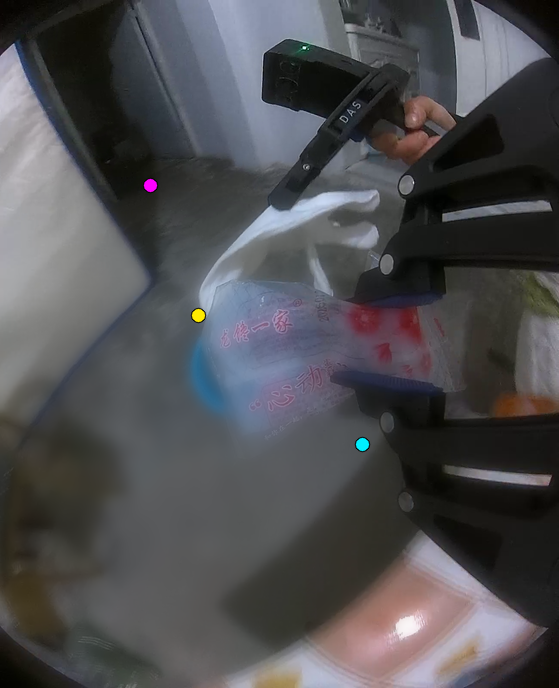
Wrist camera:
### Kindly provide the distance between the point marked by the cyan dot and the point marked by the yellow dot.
approx 649 millimetres

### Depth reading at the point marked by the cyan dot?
It's about 580 millimetres away.

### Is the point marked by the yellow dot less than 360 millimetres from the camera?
no

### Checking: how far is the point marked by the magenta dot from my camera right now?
Its depth is about 1669 millimetres.

